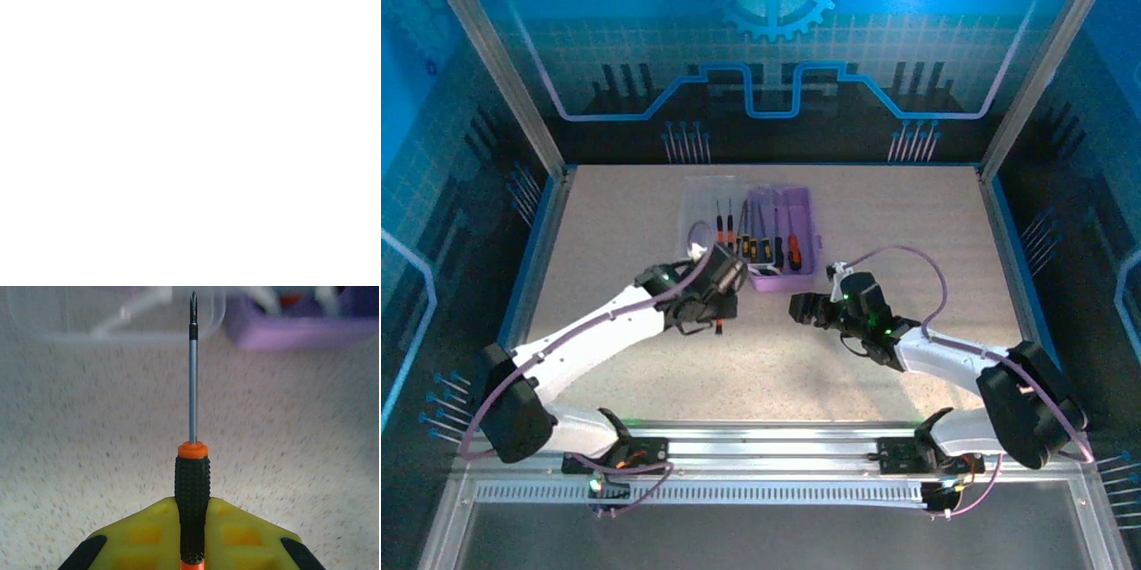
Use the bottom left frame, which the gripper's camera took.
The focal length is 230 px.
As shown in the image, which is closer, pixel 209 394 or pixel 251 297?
pixel 251 297

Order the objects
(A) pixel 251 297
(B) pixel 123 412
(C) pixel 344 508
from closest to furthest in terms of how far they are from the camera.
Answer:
(A) pixel 251 297
(B) pixel 123 412
(C) pixel 344 508

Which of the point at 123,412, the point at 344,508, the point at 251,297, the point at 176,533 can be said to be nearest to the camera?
the point at 176,533

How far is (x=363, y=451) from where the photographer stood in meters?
0.249

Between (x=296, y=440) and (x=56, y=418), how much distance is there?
24.2 cm

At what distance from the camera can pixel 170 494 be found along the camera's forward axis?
0.228 m

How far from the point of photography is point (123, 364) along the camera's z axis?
226 millimetres

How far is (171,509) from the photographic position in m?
0.080

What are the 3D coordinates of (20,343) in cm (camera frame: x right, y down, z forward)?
(-16.0, -8.0, 21.6)

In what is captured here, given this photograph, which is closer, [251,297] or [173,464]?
[251,297]

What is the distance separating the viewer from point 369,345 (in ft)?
0.828

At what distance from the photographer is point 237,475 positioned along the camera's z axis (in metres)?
0.235

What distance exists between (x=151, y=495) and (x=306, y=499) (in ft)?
0.530

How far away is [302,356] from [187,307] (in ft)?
0.431

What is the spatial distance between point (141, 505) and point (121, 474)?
0.120ft

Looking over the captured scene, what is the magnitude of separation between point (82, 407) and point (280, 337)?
0.628 ft

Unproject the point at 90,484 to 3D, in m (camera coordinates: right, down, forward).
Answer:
(-0.095, 0.055, 0.220)

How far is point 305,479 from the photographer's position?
0.794 ft

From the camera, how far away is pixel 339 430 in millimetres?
247

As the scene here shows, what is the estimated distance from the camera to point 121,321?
22.6 centimetres

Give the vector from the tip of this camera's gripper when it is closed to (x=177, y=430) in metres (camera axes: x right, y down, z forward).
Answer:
(-0.013, -0.031, 0.137)

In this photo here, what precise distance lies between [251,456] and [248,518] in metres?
0.170

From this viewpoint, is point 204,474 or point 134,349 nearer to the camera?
point 204,474

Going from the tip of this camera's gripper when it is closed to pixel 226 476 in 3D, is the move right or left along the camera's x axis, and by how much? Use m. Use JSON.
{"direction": "right", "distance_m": 0.036}

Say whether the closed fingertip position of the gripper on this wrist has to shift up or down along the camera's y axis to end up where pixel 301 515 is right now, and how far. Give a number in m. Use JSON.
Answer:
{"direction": "down", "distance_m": 0.058}

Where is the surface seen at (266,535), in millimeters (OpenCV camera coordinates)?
(21, 30, 63)

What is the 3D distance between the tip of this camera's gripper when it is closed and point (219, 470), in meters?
0.143
